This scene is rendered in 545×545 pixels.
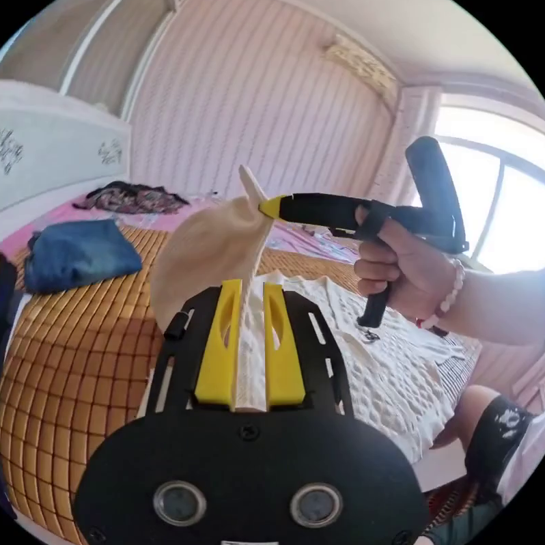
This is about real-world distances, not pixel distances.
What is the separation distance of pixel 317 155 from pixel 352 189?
2.424 ft

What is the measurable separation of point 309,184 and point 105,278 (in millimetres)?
2375

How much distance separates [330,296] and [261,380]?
19.20 inches

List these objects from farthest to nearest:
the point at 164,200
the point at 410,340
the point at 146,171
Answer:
the point at 146,171 > the point at 164,200 > the point at 410,340

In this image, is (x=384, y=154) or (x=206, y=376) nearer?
(x=206, y=376)

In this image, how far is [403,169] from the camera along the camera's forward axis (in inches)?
77.32

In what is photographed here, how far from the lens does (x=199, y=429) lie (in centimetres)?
4.2

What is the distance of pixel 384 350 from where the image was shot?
494 millimetres

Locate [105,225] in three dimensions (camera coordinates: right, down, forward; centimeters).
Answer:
(-55.1, -16.5, 47.9)

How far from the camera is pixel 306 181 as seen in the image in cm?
223.3

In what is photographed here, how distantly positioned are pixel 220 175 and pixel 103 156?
46.80 inches

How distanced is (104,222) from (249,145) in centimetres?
180.7

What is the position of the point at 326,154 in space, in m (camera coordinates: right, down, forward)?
(0.698, -1.471, 2.110)

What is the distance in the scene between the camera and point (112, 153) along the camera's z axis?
3.362ft

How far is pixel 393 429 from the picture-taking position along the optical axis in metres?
0.25

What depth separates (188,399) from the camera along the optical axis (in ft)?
0.18

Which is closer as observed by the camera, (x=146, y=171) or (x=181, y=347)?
(x=181, y=347)

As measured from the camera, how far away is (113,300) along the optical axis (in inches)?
13.19

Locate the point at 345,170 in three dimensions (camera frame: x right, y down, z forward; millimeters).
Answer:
(1003, -1366, 2301)

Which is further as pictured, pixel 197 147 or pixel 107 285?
pixel 197 147

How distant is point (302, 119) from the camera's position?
179.0 centimetres

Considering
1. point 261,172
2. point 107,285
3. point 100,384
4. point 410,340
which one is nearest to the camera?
point 100,384

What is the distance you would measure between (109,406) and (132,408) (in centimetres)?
3.6
